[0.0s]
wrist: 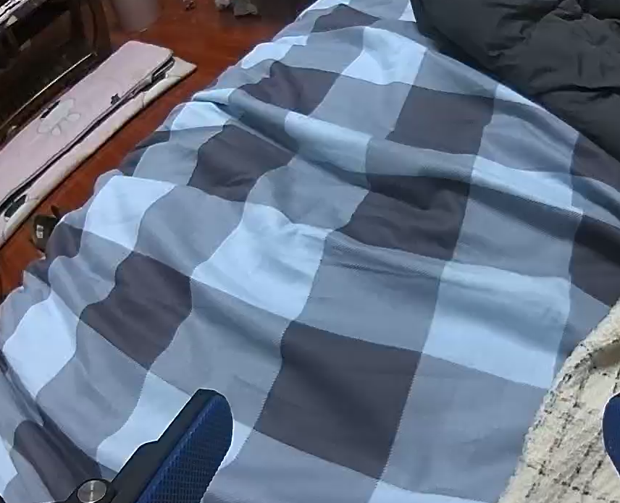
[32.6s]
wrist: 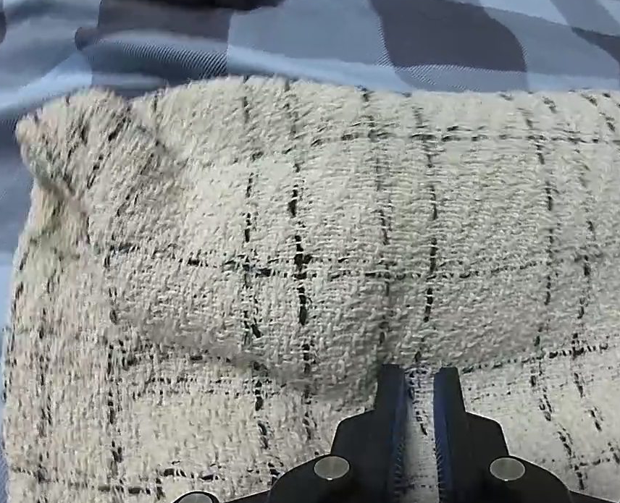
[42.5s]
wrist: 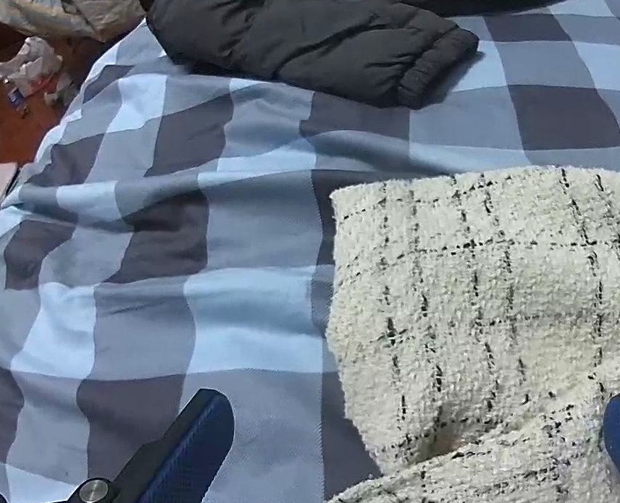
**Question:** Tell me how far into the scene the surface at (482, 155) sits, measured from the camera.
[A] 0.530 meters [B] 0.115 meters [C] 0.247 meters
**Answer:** C

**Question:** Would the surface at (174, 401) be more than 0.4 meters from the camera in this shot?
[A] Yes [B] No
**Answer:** B

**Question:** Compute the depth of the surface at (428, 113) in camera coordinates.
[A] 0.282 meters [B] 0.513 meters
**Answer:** A

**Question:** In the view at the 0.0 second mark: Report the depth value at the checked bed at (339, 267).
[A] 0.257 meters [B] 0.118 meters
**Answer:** A

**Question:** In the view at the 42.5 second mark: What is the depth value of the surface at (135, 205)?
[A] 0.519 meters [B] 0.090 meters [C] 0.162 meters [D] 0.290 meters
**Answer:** D

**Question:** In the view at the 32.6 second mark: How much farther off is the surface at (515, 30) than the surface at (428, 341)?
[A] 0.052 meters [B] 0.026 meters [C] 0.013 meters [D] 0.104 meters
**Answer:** D

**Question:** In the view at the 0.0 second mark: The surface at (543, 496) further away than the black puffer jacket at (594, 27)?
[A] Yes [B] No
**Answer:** B

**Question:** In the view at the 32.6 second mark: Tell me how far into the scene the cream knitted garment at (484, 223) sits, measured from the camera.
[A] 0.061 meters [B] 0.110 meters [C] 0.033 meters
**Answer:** B

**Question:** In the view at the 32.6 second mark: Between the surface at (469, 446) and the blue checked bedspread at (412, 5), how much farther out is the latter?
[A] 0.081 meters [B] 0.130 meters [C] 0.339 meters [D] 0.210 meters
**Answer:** B

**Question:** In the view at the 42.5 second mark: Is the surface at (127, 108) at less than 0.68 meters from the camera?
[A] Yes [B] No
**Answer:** A

